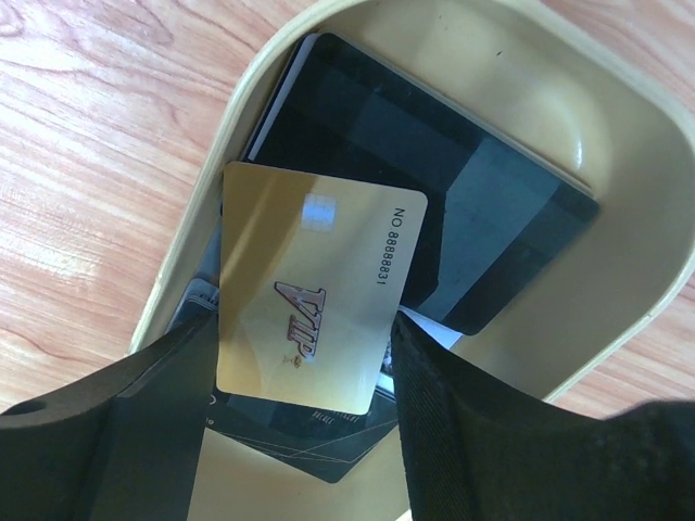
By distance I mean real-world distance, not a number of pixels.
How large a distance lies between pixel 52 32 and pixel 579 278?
0.150m

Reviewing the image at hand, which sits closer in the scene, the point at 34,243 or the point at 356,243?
the point at 356,243

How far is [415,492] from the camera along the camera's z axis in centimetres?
9.3

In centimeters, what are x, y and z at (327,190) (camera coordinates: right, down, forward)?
(-0.5, -1.7, 11.6)

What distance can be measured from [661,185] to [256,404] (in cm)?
13.8

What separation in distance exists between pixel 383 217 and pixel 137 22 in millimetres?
78

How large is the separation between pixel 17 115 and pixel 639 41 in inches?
6.43

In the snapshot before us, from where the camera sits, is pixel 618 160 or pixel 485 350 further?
pixel 485 350

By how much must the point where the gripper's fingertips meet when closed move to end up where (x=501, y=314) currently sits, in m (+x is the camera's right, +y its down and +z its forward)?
(0.063, -0.002, 0.001)

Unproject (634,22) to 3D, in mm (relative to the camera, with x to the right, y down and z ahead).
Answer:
(69, -57, 115)

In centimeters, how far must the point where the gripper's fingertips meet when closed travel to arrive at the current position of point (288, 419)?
4.8

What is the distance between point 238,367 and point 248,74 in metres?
0.088

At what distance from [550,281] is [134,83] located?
127 millimetres

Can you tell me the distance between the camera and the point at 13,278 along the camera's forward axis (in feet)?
0.502

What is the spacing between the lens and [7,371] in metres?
0.177

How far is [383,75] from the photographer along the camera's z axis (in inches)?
4.32

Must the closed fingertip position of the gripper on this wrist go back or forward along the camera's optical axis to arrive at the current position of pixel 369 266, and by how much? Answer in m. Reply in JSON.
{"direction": "back", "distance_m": 0.022}

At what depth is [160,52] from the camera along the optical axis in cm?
11.5

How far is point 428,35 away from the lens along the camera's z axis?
0.372 ft

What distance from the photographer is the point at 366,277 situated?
0.128 metres

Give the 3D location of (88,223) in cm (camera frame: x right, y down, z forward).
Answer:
(-8.2, -1.2, 14.2)

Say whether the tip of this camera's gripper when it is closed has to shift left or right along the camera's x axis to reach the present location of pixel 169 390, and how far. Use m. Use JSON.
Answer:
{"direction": "left", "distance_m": 0.020}

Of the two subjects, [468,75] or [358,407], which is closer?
[468,75]

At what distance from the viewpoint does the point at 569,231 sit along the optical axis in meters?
0.131

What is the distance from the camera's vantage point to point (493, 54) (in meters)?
0.115
